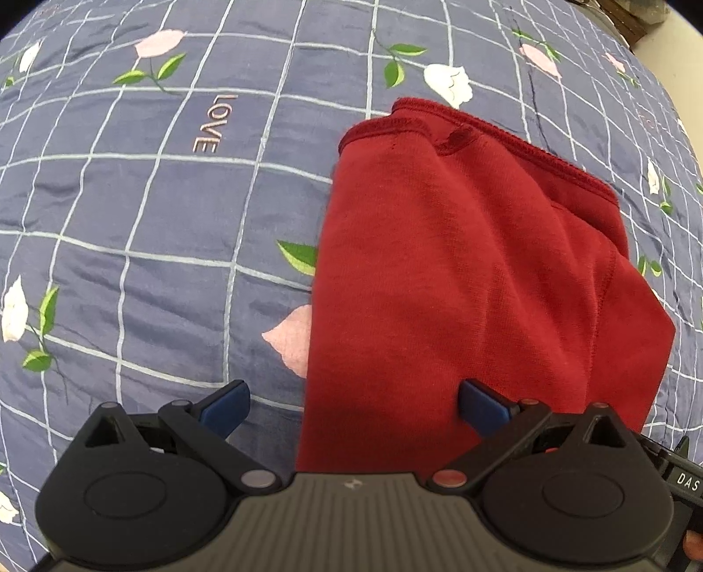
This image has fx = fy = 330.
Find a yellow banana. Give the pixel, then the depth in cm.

I can't answer that: there isn't a yellow banana in the photo.

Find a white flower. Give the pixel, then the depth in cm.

(449, 83), 21 cm

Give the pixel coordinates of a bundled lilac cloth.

This image doesn't seem to have a bundled lilac cloth in it.

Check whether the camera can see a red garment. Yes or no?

Yes

